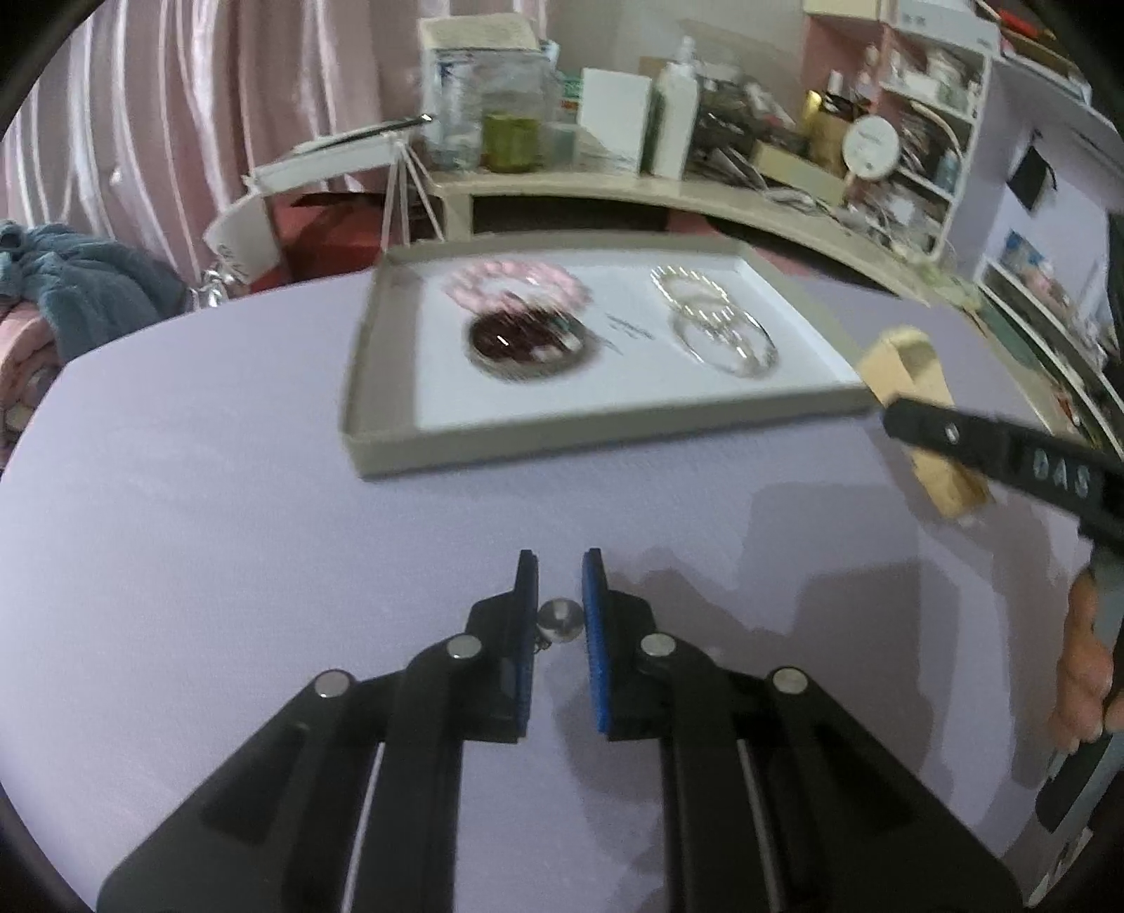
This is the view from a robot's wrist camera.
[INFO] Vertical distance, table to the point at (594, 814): 0 inches
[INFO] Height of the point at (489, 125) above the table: 3 inches
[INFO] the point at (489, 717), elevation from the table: 3 inches
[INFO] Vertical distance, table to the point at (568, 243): 1 inch
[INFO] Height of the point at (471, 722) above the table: 3 inches
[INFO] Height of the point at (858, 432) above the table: 0 inches
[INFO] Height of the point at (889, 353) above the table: 3 inches
